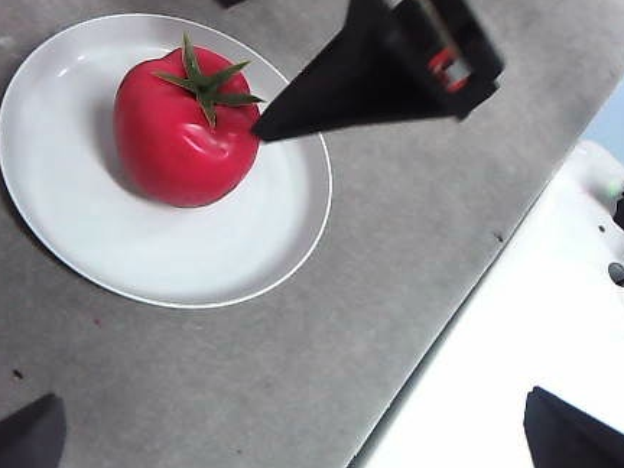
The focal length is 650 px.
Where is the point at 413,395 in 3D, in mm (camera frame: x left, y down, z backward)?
(-60, 95, -387)

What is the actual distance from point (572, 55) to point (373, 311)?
13.72 inches

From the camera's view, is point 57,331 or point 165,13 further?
point 165,13

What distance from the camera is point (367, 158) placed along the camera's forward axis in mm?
452

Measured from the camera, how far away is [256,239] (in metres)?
0.385

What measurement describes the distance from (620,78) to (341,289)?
0.386m

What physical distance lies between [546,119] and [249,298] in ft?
1.061

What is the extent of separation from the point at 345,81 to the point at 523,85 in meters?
0.335

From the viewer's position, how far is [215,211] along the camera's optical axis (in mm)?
382

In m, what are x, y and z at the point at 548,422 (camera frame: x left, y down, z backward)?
(-0.040, 0.032, -0.111)

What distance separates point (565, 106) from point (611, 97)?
0.248 feet

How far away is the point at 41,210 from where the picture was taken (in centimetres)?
33.7

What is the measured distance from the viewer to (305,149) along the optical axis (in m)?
0.420

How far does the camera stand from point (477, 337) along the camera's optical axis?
0.425m

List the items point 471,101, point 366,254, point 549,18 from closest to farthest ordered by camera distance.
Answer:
point 471,101, point 366,254, point 549,18

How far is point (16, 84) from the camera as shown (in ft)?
1.152

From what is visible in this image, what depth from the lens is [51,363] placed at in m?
0.313

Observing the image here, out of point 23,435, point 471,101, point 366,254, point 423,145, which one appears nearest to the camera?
point 23,435

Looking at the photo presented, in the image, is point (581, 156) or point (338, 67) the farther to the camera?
point (581, 156)

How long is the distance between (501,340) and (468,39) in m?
0.236

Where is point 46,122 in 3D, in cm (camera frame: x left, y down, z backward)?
(14.5, -6.1, -36.0)

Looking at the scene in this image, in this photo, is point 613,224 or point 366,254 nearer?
point 366,254

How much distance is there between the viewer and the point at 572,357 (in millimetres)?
449
